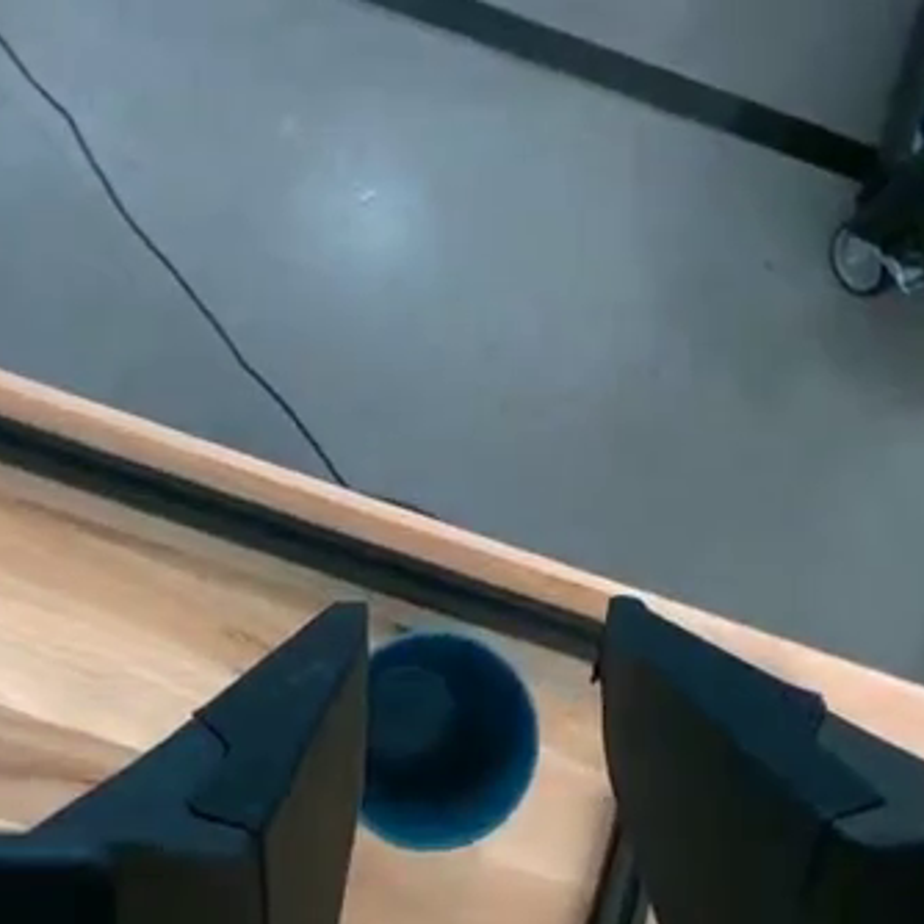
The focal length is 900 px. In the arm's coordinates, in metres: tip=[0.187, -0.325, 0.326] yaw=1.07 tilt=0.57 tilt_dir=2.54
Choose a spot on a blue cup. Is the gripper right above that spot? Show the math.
Blue cup: pixel (449, 706)
Where the gripper would land: (399, 680)
Offset right in the image ≈ 0.021 m
Offset up in the image ≈ -0.012 m
Image right, in the arm's axes = (cos(yaw), sin(yaw)) = (cos(1.07), sin(1.07)) = (0.480, 0.877)
Image up, in the arm's axes = (-sin(yaw), cos(yaw)) = (-0.877, 0.480)
Move = offset right * image right + offset up * image up = 0.021 * (0.480, 0.877) + (-0.012) * (-0.877, 0.480) = (0.021, 0.013) m
Target = tip + move = (0.187, -0.325) + (0.021, 0.013) = (0.208, -0.312) m
Distance to move = sqrt(0.021^2 + 0.013^2) = 0.025 m
Lined up (within 0.02 m)? 0.025 >= 0.02, so no
